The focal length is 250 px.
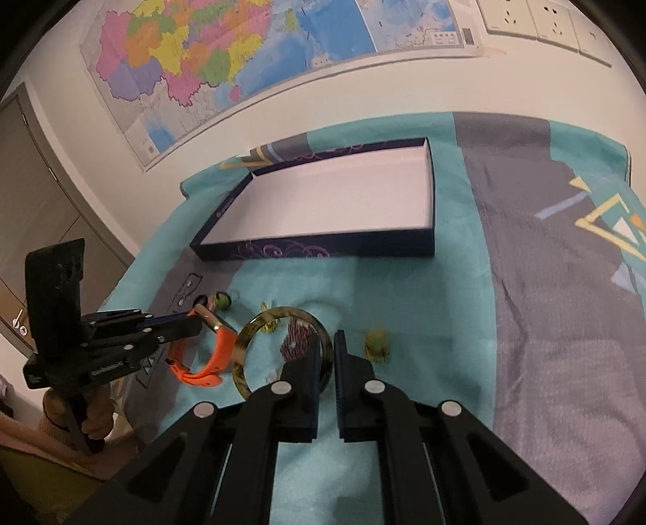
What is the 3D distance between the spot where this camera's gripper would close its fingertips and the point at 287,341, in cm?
6.7

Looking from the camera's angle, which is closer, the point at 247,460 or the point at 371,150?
the point at 247,460

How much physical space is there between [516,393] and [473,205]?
18.0cm

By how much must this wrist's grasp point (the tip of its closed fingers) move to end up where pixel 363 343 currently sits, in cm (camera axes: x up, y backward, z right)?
(-0.8, -3.7, 2.6)

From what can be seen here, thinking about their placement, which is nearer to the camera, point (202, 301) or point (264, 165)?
point (202, 301)

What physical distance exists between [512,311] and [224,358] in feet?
0.674

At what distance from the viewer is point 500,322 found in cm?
13.4

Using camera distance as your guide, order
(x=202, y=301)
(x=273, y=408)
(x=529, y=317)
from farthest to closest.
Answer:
(x=202, y=301) > (x=529, y=317) > (x=273, y=408)

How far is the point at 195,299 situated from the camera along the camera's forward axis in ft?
0.897

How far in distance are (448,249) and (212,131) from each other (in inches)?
21.47

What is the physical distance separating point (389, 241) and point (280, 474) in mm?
189

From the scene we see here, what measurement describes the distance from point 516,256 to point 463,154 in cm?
17.8

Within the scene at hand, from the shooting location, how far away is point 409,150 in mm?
288

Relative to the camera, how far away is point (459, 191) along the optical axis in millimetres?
227

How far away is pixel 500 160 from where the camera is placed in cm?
23.3

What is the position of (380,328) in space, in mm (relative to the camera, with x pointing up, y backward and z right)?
(-34, -169, 40)

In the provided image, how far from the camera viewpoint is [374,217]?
0.806ft

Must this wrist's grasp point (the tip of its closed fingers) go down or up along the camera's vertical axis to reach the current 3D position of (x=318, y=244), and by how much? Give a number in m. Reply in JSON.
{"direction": "up", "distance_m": 0.067}

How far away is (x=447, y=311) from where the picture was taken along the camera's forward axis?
156 mm

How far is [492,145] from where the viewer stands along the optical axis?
27.5 cm

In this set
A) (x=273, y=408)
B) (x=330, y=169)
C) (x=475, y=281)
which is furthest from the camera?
(x=330, y=169)

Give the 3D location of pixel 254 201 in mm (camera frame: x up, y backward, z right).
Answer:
(123, -366, -111)

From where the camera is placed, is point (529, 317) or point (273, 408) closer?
point (273, 408)

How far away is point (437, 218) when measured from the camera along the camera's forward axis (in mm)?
216

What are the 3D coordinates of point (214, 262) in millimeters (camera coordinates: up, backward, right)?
(23, -307, -148)

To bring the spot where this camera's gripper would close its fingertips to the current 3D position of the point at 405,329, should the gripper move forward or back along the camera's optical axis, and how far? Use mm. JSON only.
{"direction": "forward", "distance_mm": 31}

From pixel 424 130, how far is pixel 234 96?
1.194 ft
